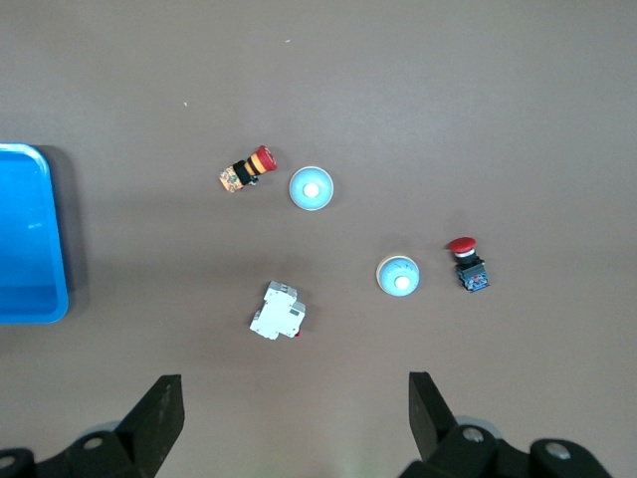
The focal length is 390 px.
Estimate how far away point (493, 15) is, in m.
0.522
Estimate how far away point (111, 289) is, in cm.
59.8
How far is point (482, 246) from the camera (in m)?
0.593
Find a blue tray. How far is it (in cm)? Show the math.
Pixel: (34, 296)
Edge pixels: (34, 148), (34, 323)
Span in the image = 323 - 148 = 175 px
Physical span ≈ 25.7 cm
Depth = focal length × physical span / span in the image = 390 × 25.7 / 175 = 57.3 cm
